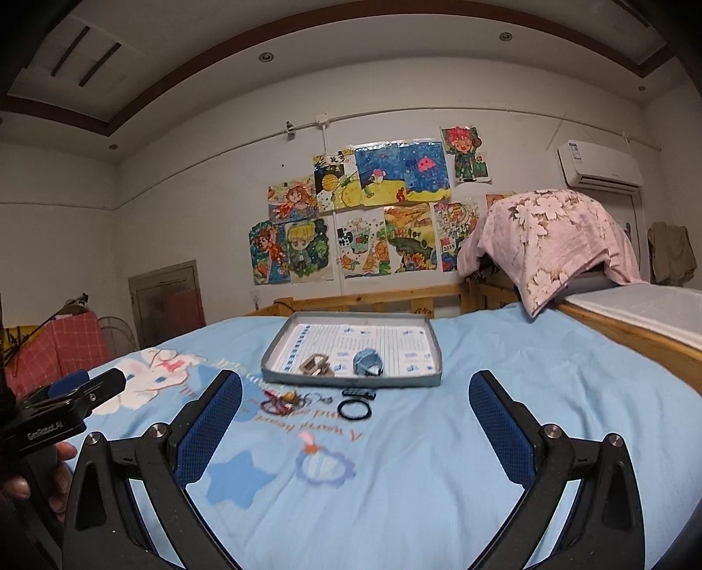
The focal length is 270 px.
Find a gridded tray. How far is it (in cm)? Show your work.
Location: (403, 339)
Edge pixels: (268, 347), (440, 352)
Size in the image = √((440 - 268)² + (352 - 347)²) = 172 px
True size ≈ 37.8 cm
Distance = focal length · true size / size in the image = 270 · 37.8 / 172 = 59.3 cm
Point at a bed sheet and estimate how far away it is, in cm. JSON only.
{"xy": [408, 487], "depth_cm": 21.1}
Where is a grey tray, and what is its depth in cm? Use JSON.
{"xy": [315, 317], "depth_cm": 71.7}
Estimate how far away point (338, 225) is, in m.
1.474
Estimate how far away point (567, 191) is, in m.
0.638
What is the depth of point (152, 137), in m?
1.613
